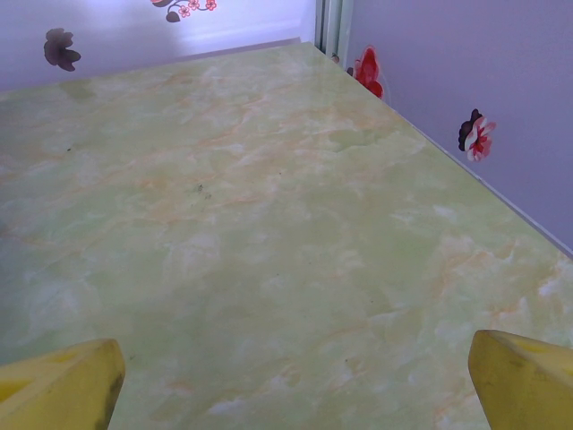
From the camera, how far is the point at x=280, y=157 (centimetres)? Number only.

27.0

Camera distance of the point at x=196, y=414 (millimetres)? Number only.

147

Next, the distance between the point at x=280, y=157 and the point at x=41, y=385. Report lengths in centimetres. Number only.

22.1

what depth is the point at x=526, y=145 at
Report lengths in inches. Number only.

10.9

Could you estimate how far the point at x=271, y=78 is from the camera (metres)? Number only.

0.363

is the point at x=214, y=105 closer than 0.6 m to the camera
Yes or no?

yes

